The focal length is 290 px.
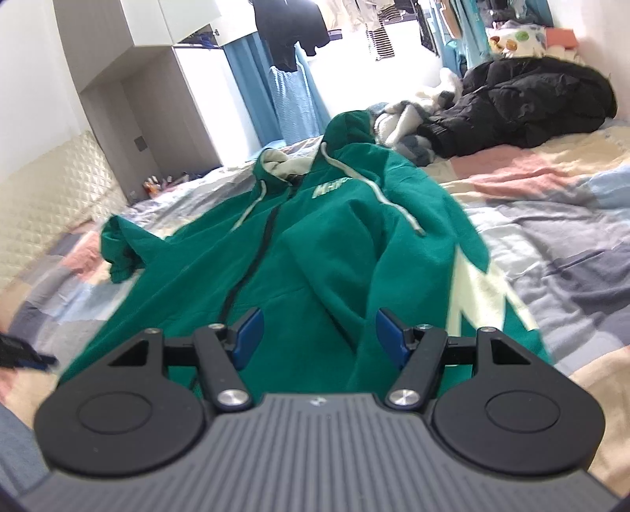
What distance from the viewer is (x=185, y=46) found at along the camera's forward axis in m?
1.362

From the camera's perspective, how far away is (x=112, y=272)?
0.622m

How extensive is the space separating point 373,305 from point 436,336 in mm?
133

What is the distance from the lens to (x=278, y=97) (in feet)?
5.084

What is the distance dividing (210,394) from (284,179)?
1.918 ft

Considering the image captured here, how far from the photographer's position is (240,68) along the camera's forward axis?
200.3 cm

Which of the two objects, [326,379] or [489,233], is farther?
[489,233]

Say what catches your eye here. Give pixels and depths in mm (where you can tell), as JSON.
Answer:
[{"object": "window", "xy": [354, 72]}, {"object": "black puffer jacket", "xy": [528, 102], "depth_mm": 459}, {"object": "padded headboard wall", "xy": [43, 196]}, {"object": "large green zip hoodie", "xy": [315, 252], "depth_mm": 294}]

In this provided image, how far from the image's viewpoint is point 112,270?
2.043 feet

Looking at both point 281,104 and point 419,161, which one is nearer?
point 419,161

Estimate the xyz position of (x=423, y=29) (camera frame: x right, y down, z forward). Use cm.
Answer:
(57.9, -120.0, 124.9)

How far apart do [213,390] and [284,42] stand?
5.504 ft

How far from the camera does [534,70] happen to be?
20.06 inches

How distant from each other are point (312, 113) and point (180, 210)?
4.158 feet

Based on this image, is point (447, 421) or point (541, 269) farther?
point (541, 269)

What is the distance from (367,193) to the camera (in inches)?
14.70

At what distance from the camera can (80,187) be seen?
3.357 feet

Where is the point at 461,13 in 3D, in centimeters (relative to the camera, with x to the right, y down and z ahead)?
(74.2, -121.1, 104.9)
